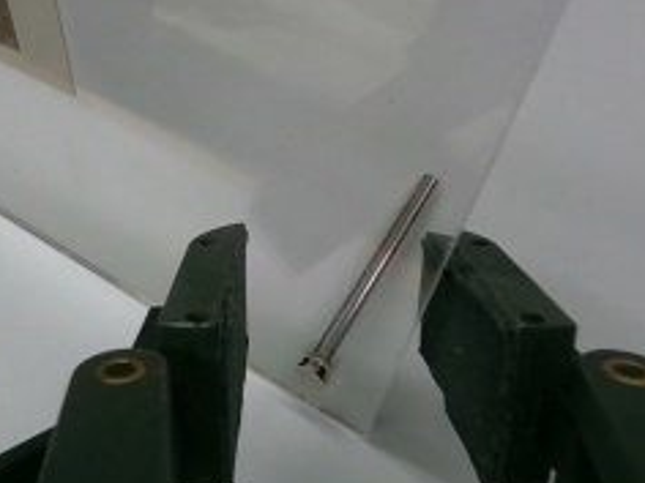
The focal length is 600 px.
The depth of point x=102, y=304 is 0.142 meters.
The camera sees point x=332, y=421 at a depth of 0.128 meters.
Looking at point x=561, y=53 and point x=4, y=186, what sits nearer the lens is point x=4, y=186.
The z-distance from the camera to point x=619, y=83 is 0.184 meters.
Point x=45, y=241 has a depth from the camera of 0.154 meters.
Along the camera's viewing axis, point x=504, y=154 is 0.169 meters out.
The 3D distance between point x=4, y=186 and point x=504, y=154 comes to 0.140 meters.
